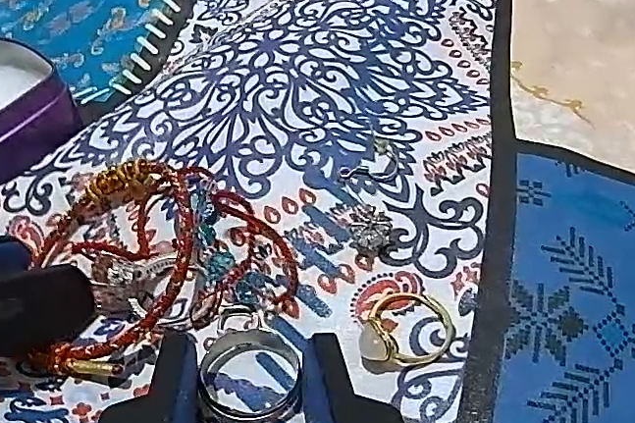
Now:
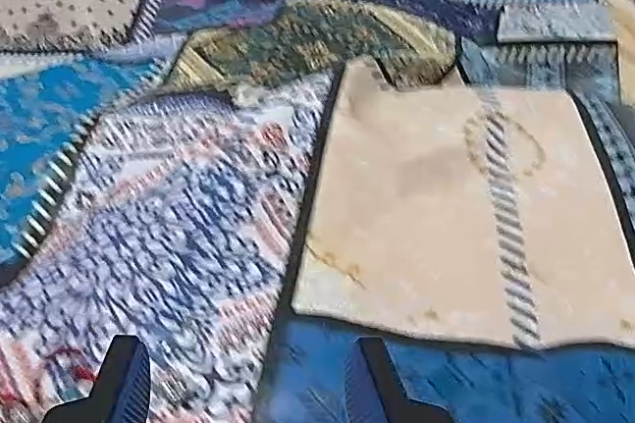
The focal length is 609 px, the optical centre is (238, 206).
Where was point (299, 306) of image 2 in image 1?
[523, 136]
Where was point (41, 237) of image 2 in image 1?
[147, 75]
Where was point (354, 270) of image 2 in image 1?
[576, 106]
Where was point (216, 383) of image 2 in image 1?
[427, 225]
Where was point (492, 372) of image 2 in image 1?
out of view
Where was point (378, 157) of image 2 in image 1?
out of view
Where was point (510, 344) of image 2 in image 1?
out of view
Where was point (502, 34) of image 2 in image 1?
out of view
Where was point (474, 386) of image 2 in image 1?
out of view
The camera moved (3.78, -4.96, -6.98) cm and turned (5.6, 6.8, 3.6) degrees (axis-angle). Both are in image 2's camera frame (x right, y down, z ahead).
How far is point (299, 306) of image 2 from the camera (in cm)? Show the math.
In image 1: (523, 136)
Lens distortion: too large to triangulate
Depth by eye ≈ 24.3 cm
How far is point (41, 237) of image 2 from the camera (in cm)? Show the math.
In image 1: (147, 75)
Lens distortion: too large to triangulate
Depth by eye ≈ 34.9 cm
